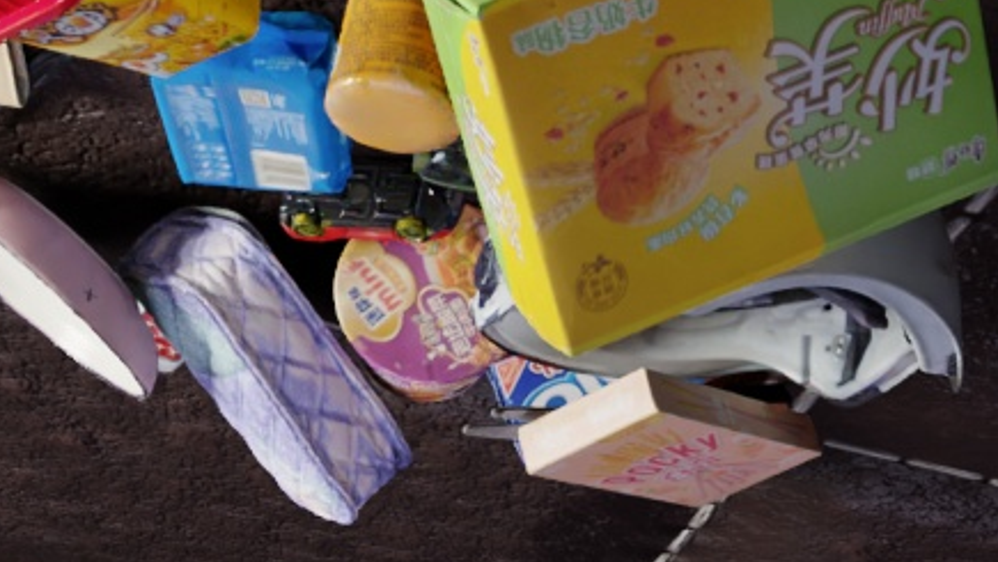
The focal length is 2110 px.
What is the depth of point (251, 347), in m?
1.212
